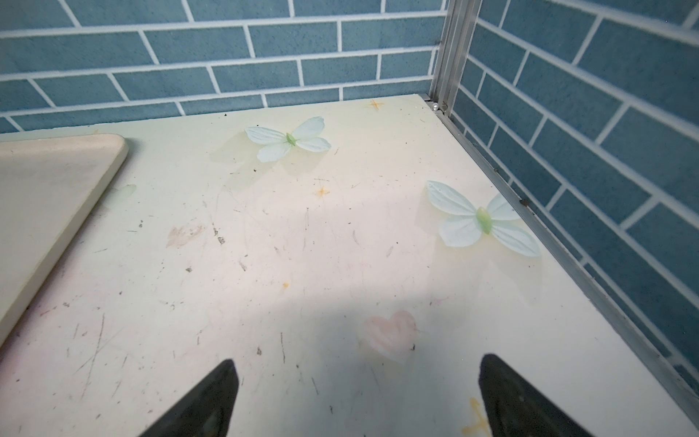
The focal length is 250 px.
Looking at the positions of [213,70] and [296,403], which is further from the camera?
[213,70]

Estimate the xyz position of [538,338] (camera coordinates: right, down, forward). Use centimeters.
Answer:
(12.7, 7.1, 17.1)

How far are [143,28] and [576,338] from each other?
1.758 ft

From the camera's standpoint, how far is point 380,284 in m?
0.194

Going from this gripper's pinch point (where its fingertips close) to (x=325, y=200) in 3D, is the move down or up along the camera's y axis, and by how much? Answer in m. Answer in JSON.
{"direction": "up", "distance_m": 0.077}

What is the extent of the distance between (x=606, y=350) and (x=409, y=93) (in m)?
0.417

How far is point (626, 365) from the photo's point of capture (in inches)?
6.37

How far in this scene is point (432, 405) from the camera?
146 mm

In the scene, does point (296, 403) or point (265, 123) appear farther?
point (265, 123)

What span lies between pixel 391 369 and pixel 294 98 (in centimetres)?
39.8

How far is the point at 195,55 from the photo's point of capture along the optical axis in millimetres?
337

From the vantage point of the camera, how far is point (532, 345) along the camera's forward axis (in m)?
0.168

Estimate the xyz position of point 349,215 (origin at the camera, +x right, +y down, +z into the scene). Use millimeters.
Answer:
(-6, -12, 239)

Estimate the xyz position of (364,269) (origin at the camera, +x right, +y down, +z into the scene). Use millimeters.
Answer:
(7, 31, 202)

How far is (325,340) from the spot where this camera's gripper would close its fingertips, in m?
0.078

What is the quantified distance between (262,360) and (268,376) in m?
0.010

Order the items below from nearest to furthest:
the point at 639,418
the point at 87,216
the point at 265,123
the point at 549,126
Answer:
the point at 639,418
the point at 87,216
the point at 549,126
the point at 265,123

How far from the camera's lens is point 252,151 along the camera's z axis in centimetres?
30.0

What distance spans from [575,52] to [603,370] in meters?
0.260

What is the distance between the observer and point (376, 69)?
40.2 cm

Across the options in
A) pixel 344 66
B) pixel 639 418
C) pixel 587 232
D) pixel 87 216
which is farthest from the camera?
pixel 344 66

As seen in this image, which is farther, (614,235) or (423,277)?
(614,235)

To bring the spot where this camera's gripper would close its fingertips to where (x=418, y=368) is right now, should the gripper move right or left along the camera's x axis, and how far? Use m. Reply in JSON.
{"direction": "right", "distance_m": 0.041}

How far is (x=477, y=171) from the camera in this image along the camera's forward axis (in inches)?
11.10

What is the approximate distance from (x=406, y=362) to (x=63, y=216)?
0.322 m

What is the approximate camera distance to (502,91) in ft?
1.079

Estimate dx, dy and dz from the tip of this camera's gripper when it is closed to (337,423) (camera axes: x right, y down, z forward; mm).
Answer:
(-9, 53, 45)
